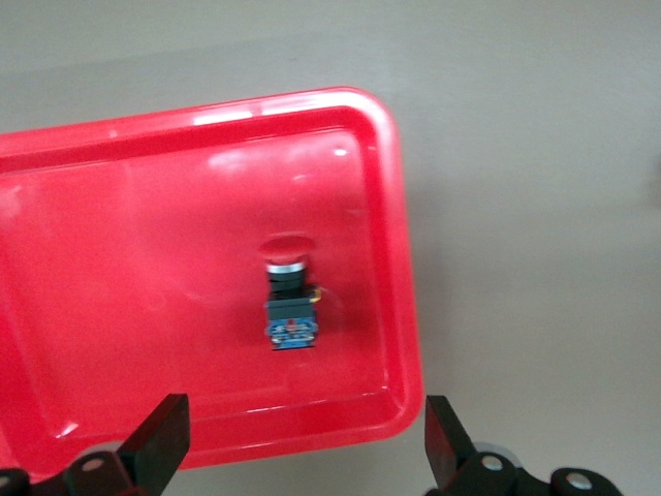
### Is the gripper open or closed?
The gripper is open.

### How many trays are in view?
There is one tray in view.

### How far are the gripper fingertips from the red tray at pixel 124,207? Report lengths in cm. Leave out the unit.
21.4

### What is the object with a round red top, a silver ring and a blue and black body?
A red push button switch

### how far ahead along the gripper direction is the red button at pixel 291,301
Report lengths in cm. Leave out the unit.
12.1

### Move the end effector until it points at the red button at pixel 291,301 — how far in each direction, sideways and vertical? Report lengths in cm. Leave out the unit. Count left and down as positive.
[+1.9, -1.7]

